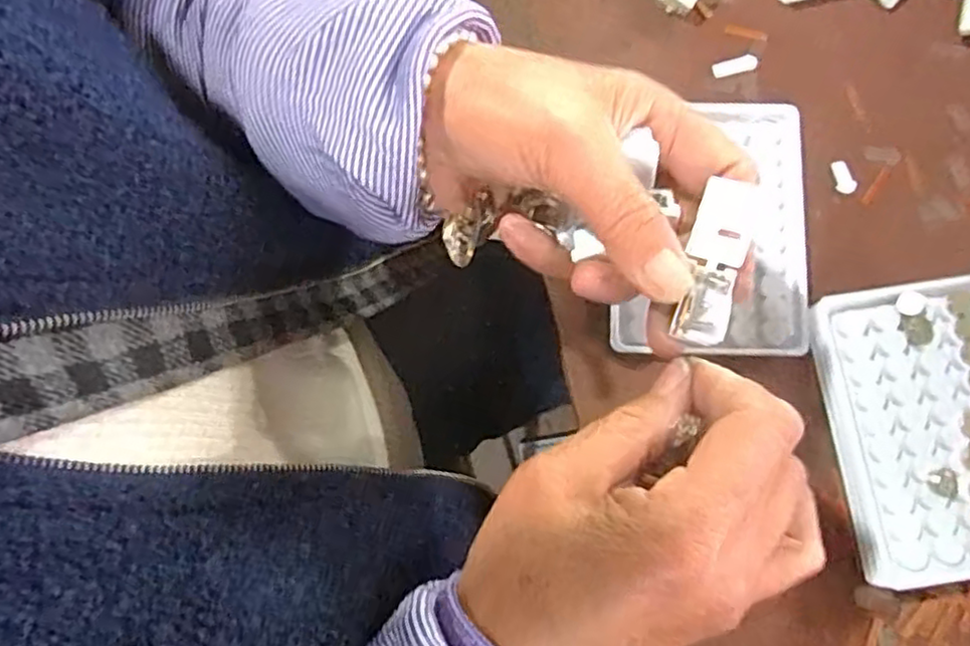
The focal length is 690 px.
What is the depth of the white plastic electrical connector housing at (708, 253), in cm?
23.7
